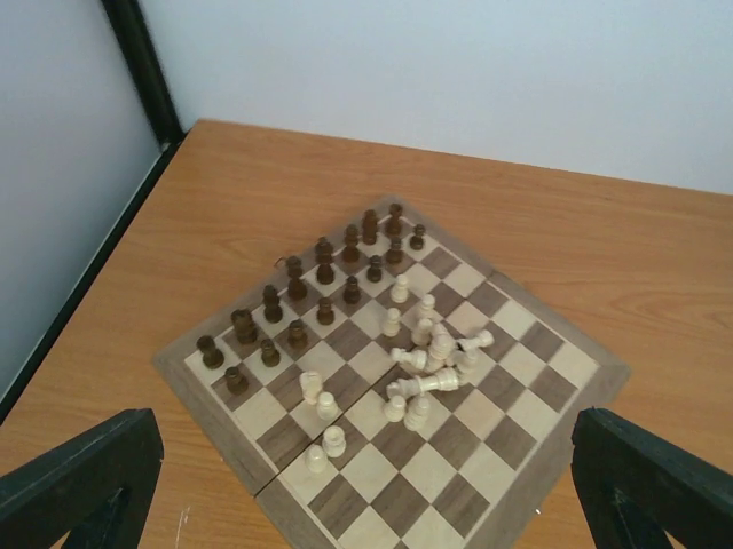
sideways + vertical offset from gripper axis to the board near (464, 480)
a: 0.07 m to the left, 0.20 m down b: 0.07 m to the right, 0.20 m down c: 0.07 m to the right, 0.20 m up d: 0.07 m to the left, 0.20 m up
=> b
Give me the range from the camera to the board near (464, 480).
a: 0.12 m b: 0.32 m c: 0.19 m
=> b
